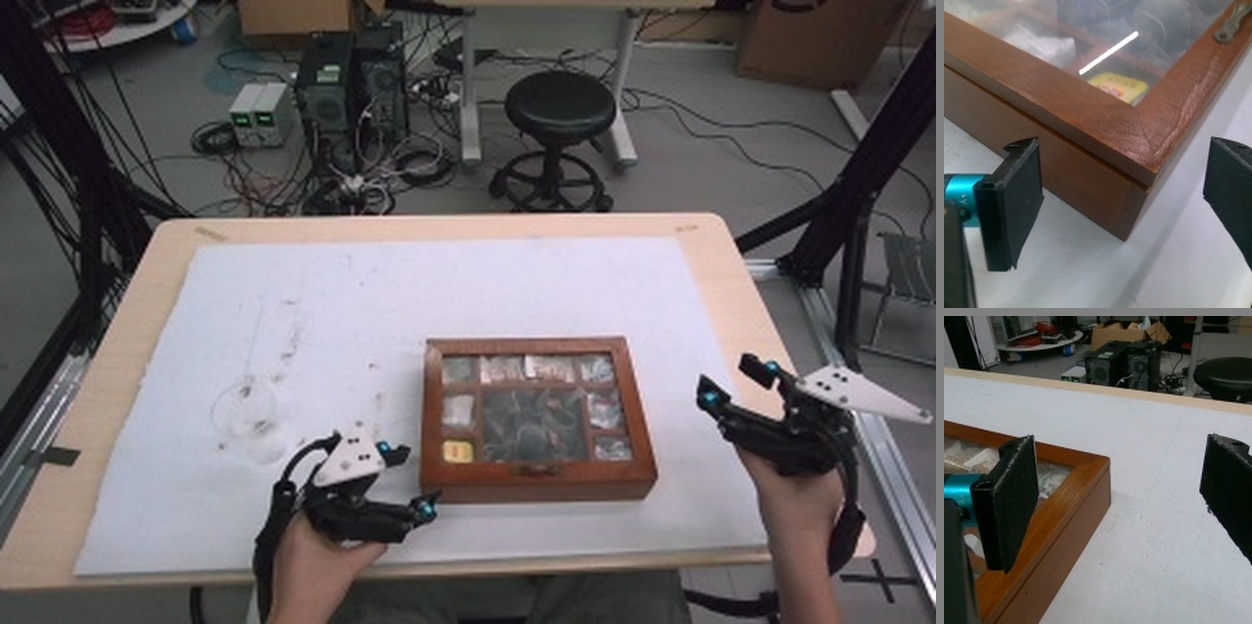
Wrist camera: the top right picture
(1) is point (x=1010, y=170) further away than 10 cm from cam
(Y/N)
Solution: N
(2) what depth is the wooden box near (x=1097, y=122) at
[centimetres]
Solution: It's 10.2 cm away.
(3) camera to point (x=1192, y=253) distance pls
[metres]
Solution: 0.139 m or so.
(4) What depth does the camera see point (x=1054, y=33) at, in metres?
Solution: It's roughly 0.156 m from the lens.
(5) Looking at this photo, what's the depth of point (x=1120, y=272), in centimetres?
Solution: Estimated at 13.0 cm.
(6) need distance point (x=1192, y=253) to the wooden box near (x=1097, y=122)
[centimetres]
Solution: The distance is about 8.6 cm.
